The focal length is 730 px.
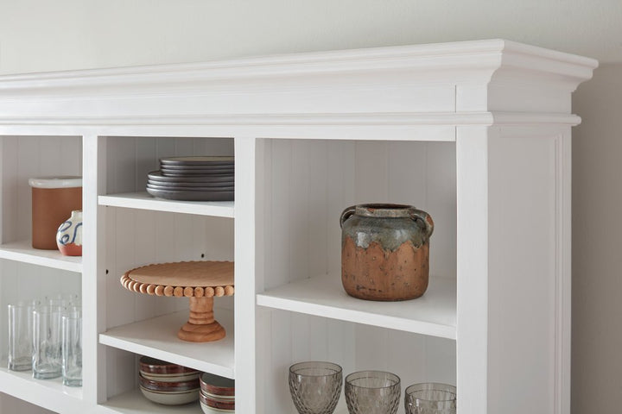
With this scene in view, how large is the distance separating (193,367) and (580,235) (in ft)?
2.62

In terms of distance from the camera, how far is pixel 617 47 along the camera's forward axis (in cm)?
133

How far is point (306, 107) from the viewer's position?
47.7 inches

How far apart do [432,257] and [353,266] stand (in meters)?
0.31

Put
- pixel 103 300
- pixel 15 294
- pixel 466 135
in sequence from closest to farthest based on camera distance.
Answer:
pixel 466 135 < pixel 103 300 < pixel 15 294

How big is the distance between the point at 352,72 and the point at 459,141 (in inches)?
7.8

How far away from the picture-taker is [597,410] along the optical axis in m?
1.41

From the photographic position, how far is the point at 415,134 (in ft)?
3.62

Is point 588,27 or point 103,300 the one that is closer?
point 588,27

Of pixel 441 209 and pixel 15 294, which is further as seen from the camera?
pixel 15 294

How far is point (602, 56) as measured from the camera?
53.1 inches

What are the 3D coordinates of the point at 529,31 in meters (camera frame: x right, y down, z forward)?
(0.42, -0.34, 1.41)

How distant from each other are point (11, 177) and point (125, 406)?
0.69 meters

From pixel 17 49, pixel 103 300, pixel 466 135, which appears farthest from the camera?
pixel 17 49

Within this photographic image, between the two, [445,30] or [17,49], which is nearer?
[445,30]

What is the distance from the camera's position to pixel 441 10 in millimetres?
1526

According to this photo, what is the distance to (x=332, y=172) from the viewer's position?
149 centimetres

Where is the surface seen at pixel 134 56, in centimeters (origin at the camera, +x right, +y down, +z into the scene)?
(-51, -43, 210)

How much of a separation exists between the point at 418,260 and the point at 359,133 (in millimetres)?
253

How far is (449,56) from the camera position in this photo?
101 centimetres

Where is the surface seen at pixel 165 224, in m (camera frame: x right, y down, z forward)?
(-0.35, 0.04, 1.76)

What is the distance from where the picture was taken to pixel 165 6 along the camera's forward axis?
6.61 ft

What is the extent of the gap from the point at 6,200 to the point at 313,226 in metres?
0.90
